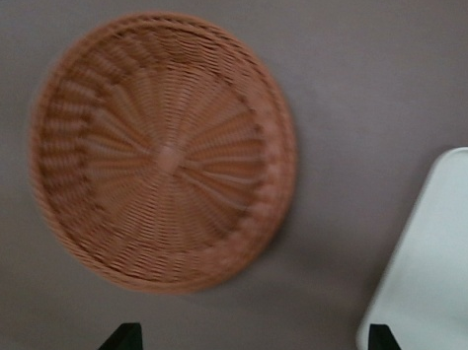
**Question:** Where in the image do you see any tray, and how far from the camera (in cm)?
**Answer:** (461,251), 41.8 cm

**Question:** narrower than 10 cm, the basket located at (160,152)? (yes/no)
**Answer:** no

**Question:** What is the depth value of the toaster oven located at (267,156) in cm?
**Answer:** I can't find the toaster oven in this picture.

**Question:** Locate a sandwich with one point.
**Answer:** There isn't a sandwich in this view.

